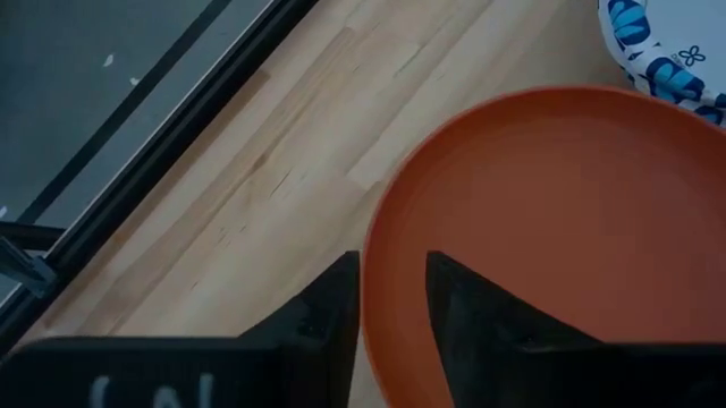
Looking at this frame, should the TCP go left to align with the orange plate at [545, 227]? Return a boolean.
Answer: false
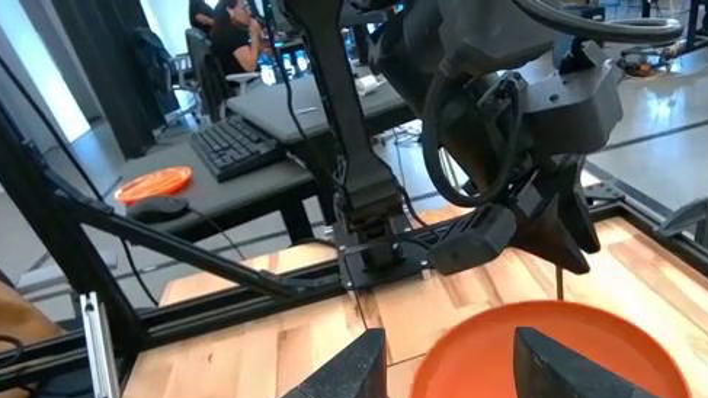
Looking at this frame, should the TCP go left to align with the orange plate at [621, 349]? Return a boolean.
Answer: false
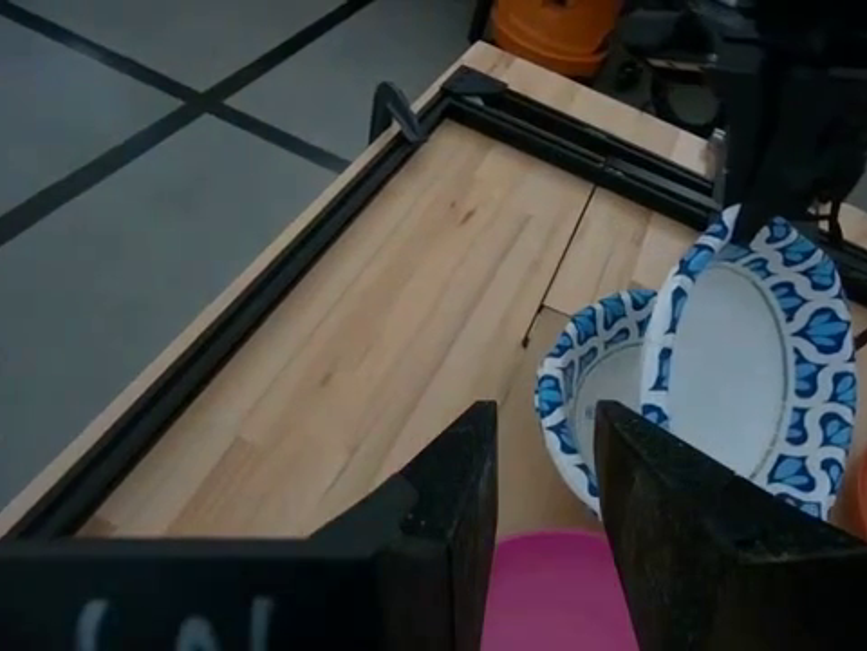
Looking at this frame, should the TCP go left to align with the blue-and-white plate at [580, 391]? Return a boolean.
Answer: false
